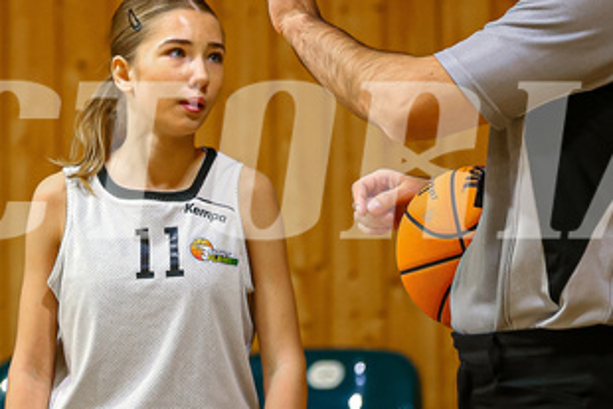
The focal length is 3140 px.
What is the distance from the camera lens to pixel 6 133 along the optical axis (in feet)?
46.0

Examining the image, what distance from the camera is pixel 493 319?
4.86 m

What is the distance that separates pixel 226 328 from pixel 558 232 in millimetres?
1203

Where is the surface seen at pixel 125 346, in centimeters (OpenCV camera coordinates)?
(-33, 26, 573)

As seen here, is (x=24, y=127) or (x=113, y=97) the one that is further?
(x=24, y=127)

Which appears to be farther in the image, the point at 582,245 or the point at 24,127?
the point at 24,127

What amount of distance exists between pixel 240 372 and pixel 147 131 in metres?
0.52

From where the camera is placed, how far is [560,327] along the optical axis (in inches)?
188

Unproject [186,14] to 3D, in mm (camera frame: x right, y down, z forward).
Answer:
(-230, -365, 6037)

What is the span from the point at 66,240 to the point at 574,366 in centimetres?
139

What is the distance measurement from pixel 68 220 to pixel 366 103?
121 cm

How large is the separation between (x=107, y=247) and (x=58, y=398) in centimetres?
29

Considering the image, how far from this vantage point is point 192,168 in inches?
239

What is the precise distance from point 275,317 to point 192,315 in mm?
195

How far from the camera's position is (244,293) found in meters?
5.88

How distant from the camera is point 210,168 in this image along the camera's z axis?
6072 millimetres

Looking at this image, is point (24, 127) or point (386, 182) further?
point (24, 127)

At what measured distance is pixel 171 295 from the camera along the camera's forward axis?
18.9 ft

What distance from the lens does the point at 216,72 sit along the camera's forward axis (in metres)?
6.04

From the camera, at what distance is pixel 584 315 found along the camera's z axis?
4.75 meters

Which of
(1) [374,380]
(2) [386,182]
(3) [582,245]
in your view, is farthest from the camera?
(1) [374,380]

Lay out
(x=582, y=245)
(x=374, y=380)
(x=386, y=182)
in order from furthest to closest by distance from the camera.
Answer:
(x=374, y=380)
(x=386, y=182)
(x=582, y=245)

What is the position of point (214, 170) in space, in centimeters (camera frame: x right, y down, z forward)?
(-18, -6, 607)
